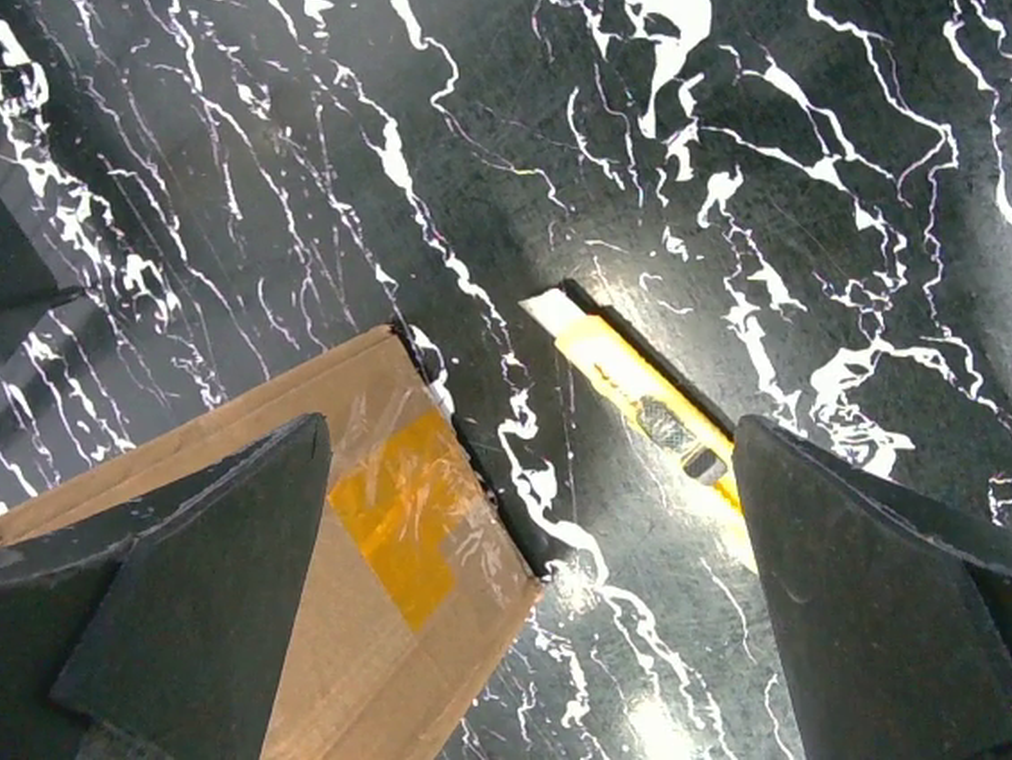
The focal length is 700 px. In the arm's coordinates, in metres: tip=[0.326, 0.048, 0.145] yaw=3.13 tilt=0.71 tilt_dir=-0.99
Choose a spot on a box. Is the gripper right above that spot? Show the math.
Box: pixel (420, 590)
Spot straight below the gripper: (686, 292)
Error right in the picture ≈ -0.083 m
Error up in the picture ≈ -0.113 m
Picture right, in the arm's axes = (cos(yaw), sin(yaw)) = (cos(3.13), sin(3.13)) = (-1.000, 0.012)
Picture up, in the arm's axes = (-sin(yaw), cos(yaw)) = (-0.012, -1.000)
Move = error right × picture right + error up × picture up = -0.083 × (-1.000, 0.012) + (-0.113) × (-0.012, -1.000) = (0.084, 0.112) m
Goal = tip + move = (0.326, 0.048) + (0.084, 0.112) = (0.410, 0.160) m
Distance to move = √(0.084² + 0.112²) = 0.140 m
Lined up (within 0.02 m)? 0.140 ≥ 0.02, so no
